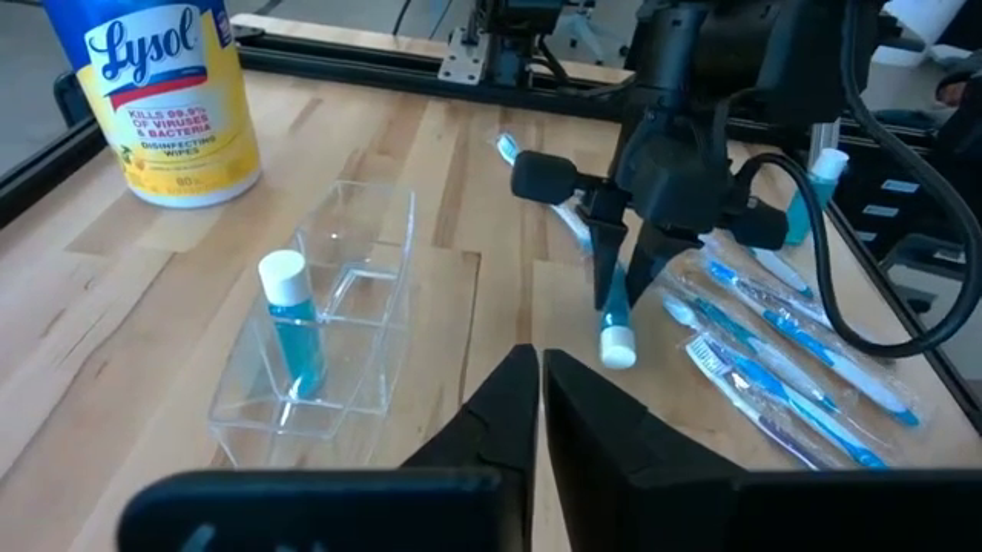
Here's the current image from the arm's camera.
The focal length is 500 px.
To be in line with the toothbrush @ x=833, y=359, the fingertips should slide 9.8 inches right.
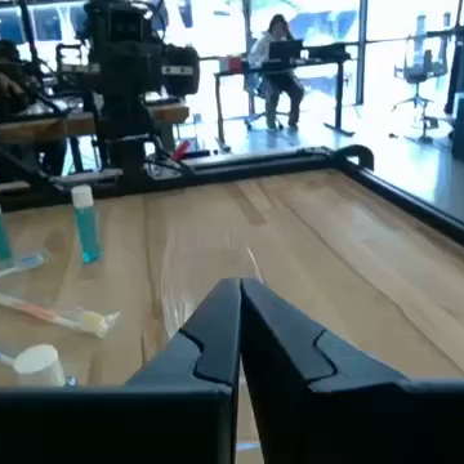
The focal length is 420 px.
To be in line with the white cap @ x=36, y=365, the fingertips should slide 3.8 inches left.
